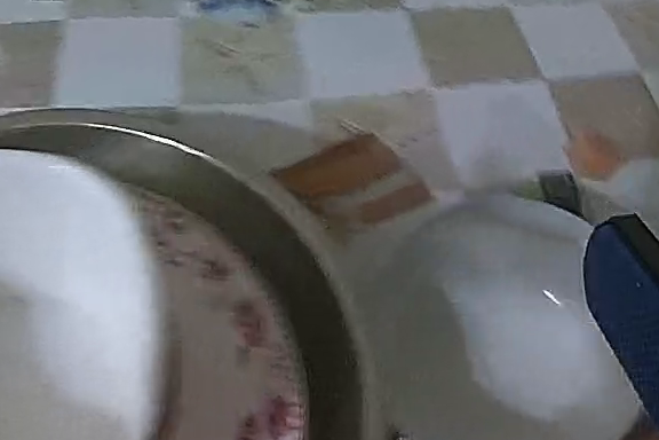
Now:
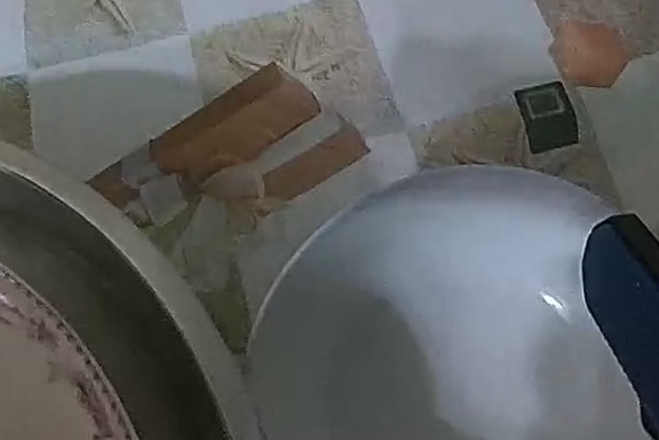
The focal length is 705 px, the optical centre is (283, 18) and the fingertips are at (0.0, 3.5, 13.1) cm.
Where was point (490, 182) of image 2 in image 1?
[524, 212]
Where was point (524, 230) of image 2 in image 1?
[544, 250]
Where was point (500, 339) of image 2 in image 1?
[518, 327]
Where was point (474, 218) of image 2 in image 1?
[509, 238]
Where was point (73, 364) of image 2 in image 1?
[239, 293]
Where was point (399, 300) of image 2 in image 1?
[452, 293]
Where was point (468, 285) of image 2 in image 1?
[499, 287]
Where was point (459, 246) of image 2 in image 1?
[496, 258]
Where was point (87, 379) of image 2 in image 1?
[254, 301]
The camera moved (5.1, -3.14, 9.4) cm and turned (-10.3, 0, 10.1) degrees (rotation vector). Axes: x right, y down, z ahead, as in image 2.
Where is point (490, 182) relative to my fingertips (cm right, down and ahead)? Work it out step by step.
Same point in image 1: (524, 212)
Lens distortion: large, but it has little effect on this depth
Corrected for the turn = (524, 212) rotated by (10.3, 0, -10.1) degrees = (536, 38)
Parallax in y = 38 - 182 = -144 px
Pixels from centre = 38 - 18 = 20 px
Depth = (focal length · move down - pixels from centre · move ahead) / parallax = (705 · (-3.14) - 20 · 9.4) / (-144) = (-2213.7 - 188) / (-144) = -2401.7 / (-144) = 16.7 cm
Right of the camera ≈ 5.1 cm
Down from the camera ≈ 4.1 cm
From the fingertips = (right, down, depth) - fingertips = (5.1, 4.1, 16.7) - (0.0, 3.5, 13.1) = (5.1, 0.6, 3.6) cm
Between the fingers? no
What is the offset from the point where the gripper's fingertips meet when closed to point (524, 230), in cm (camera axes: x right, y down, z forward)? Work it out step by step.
Same point in image 1: (544, 250)
Lens distortion: large, but it has little effect on this depth
Corrected for the turn = (544, 250) rotated by (10.3, 0, -10.1) degrees = (559, 70)
Parallax in y = 70 - 230 = -160 px
Pixels from centre = 70 - 18 = 52 px
Depth = (focal length · move down - pixels from centre · move ahead) / parallax = (705 · (-3.14) - 52 · 9.4) / (-160) = (-2213.7 - 488.8) / (-160) = -2702.5 / (-160) = 16.9 cm
Right of the camera ≈ 6.2 cm
Down from the camera ≈ 5.5 cm
From the fingertips = (right, down, depth) - fingertips = (6.2, 5.5, 16.9) - (0.0, 3.5, 13.1) = (6.2, 2.0, 3.8) cm
Between the fingers? no
